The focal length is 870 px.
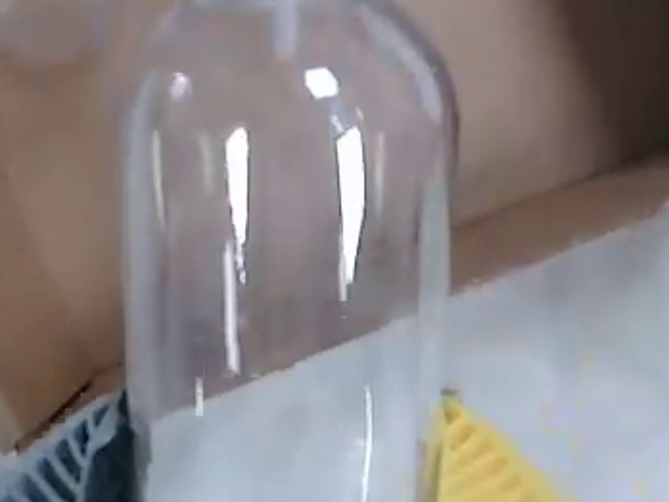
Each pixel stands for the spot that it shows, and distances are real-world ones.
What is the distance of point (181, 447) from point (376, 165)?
1.67 inches

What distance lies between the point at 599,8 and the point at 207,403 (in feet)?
0.391

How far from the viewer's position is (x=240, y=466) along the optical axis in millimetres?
105

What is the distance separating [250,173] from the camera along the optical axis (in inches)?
3.94

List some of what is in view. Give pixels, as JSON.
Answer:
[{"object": "clear bottle", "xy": [282, 267]}]

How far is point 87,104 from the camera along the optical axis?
6.52 inches

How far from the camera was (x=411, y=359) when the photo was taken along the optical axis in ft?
0.365

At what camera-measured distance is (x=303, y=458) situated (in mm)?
104

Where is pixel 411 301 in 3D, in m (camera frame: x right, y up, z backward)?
(0.010, -0.006, -0.111)

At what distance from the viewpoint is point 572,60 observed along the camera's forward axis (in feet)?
0.588

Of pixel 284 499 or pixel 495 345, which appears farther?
pixel 495 345

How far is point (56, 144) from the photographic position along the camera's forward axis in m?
0.166

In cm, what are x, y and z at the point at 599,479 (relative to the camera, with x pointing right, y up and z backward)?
(5.4, -4.8, -18.9)

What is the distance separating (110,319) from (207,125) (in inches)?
3.26

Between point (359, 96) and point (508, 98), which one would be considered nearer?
point (359, 96)

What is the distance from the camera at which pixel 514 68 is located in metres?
0.177

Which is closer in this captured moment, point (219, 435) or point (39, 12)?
point (219, 435)

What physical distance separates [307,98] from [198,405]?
0.039 metres
